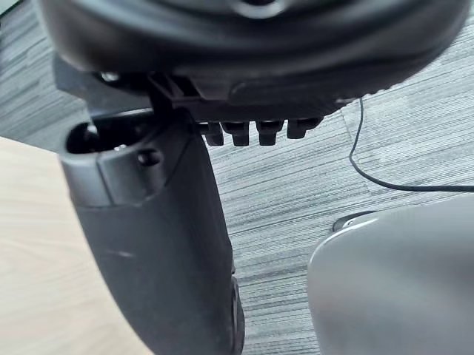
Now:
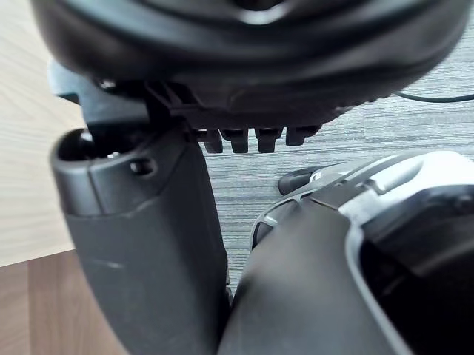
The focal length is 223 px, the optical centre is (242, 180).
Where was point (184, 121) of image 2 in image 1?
on the gripper
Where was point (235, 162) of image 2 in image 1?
[243, 240]
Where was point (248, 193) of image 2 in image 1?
[263, 271]
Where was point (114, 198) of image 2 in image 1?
moved
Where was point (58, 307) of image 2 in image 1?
out of view
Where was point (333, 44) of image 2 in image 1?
on the gripper
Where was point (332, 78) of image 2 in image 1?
on the gripper
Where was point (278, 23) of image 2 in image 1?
on the gripper
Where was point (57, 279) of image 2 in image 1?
out of view
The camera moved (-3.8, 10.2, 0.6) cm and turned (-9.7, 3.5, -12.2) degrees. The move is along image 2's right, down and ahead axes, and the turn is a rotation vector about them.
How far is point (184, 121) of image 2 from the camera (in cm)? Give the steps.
Match in image 1: it moves with the camera, so can't triangulate
Depth: about 6.3 cm
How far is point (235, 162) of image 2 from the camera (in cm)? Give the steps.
Match in image 1: (243, 240)
Lens distortion: small
Without the rotation = (243, 240) rotated by (9.7, -3.5, 12.2) degrees = (221, 199)
Disparity in y = 199 - 162 = 37 px
Pixels from centre = 199 - 180 = 19 px
Depth = (focal length * move down - pixels from centre * move ahead) / disparity = (223 * 10.2 - 19 * 0.6) / 37 = (2274.6 - 11.4) / 37 = 2263.2 / 37 = 61.2 cm
